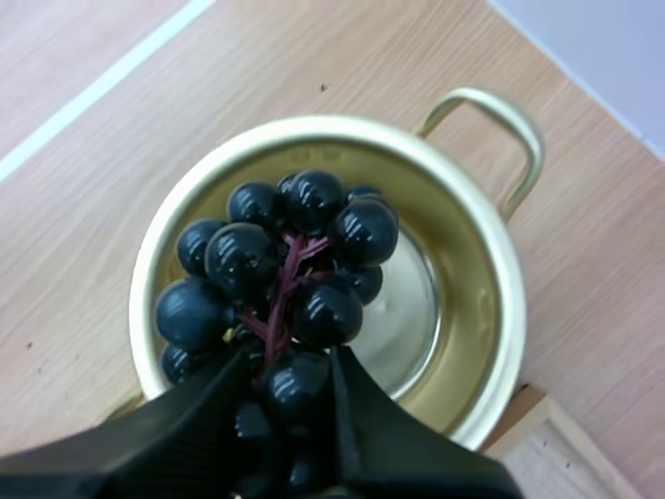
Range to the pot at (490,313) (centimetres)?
That's 17 cm.
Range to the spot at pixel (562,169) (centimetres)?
That's 24 cm.
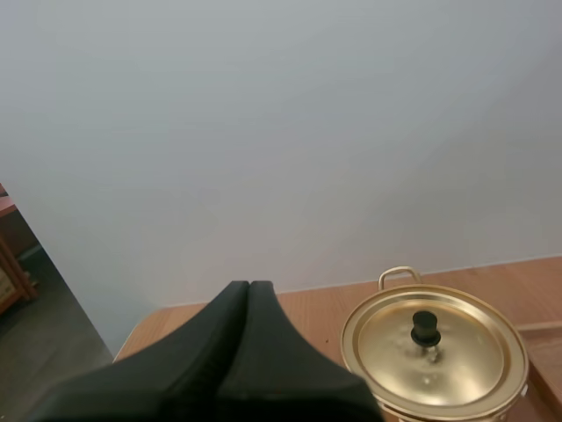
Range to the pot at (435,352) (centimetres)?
That's 32 cm.
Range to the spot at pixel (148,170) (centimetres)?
That's 49 cm.
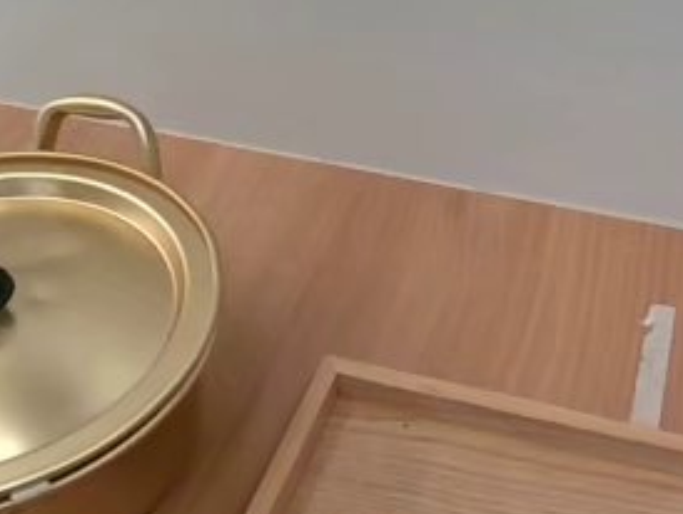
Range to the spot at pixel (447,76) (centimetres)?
That's 46 cm.
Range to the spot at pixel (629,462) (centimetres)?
That's 36 cm.
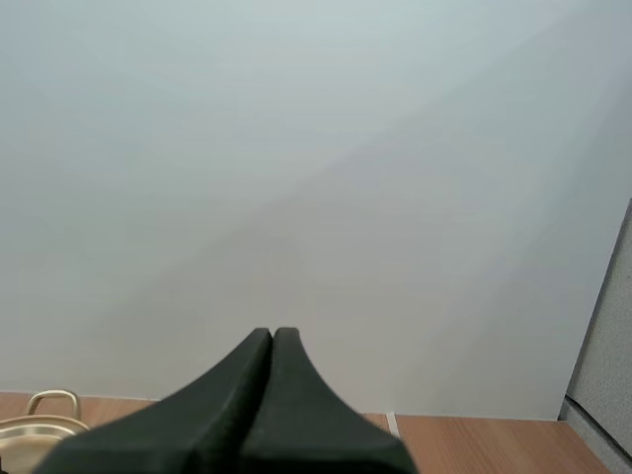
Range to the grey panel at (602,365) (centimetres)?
That's 51 cm.
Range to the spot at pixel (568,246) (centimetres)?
That's 48 cm.
